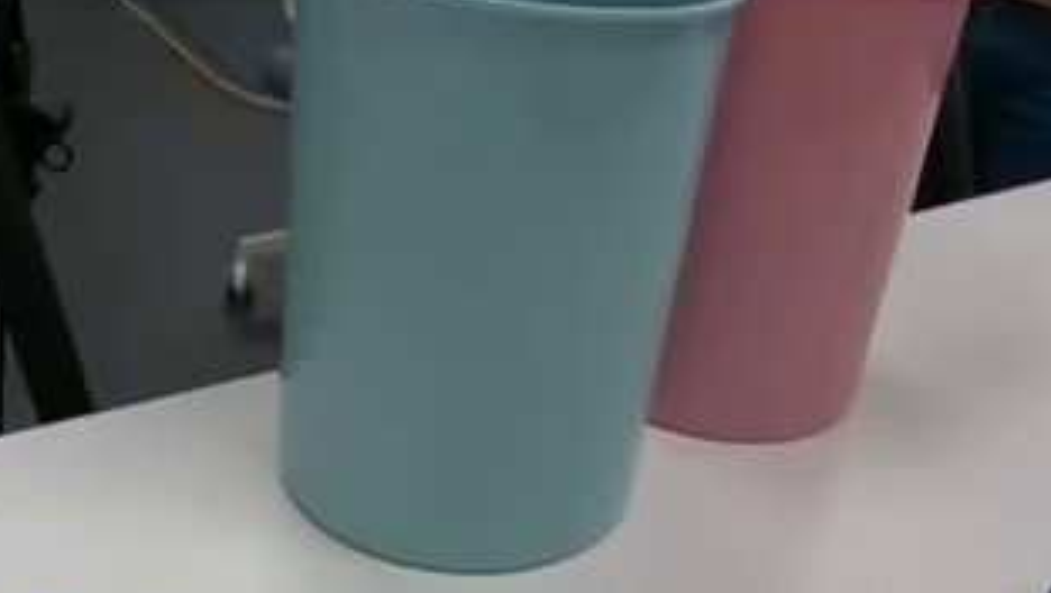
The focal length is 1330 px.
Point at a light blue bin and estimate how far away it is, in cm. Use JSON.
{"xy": [493, 190], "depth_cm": 39.8}
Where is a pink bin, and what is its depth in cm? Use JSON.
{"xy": [840, 55], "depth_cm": 49.7}
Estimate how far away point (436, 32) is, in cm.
37.3
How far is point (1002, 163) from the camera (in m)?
1.509
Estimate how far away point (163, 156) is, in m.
2.875
